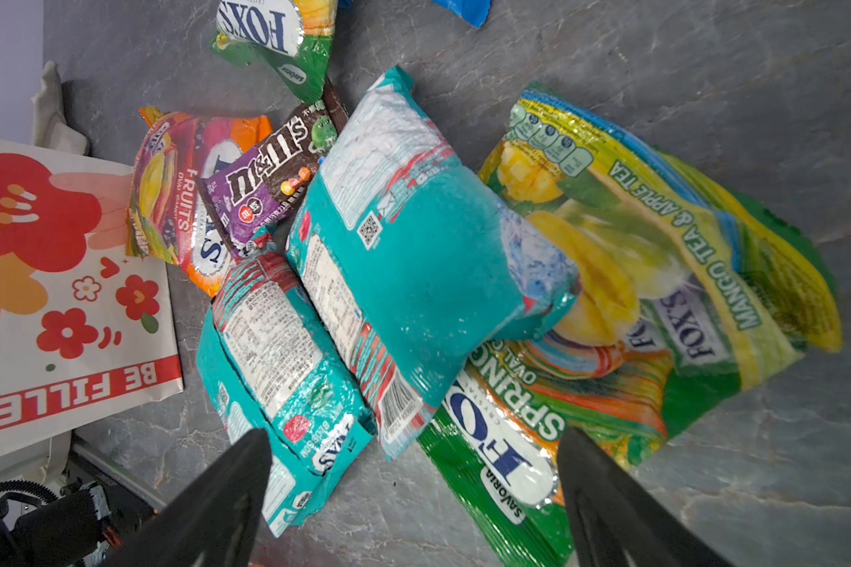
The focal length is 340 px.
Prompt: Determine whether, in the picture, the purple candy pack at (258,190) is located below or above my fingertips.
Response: Above

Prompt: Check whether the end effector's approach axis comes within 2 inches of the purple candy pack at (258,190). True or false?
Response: False

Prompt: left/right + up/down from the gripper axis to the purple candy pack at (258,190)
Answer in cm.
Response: left: 9.8; up: 2.2

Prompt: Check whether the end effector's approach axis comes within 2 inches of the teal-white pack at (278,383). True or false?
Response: False

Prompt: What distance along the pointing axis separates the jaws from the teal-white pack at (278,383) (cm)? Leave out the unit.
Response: 7.1

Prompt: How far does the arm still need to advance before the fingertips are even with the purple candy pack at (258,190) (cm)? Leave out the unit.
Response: 15.4

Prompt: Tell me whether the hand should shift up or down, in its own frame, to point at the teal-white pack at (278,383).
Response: down

